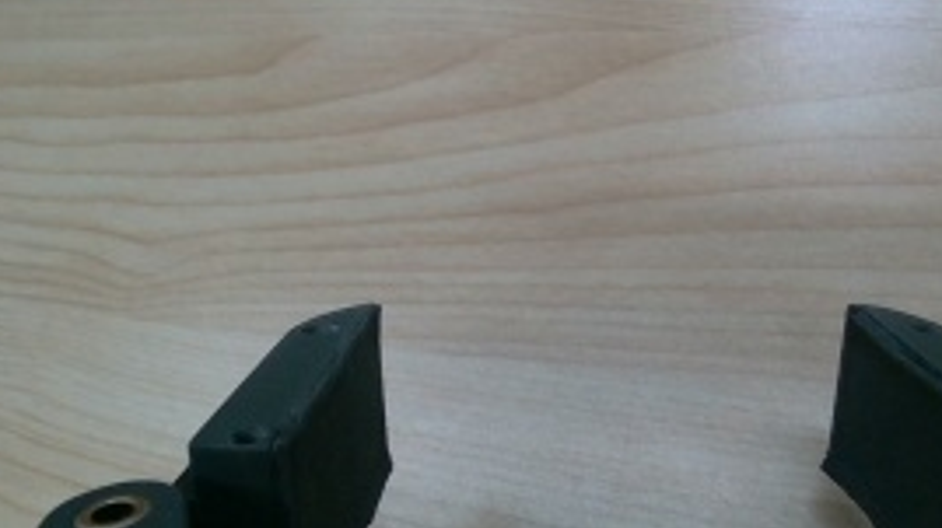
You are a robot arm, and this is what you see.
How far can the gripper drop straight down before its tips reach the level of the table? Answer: 1.6 centimetres
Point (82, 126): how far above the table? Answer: 0.0 centimetres
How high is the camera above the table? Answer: 11.4 centimetres
